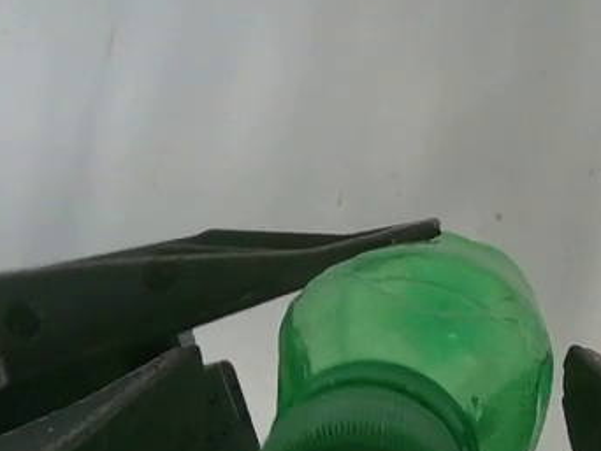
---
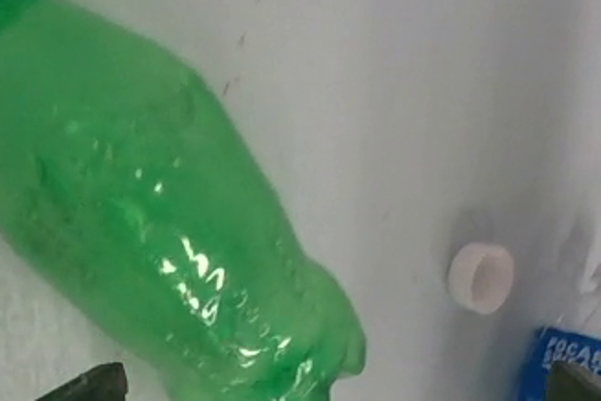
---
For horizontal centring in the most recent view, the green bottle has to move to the right.
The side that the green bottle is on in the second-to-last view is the right.
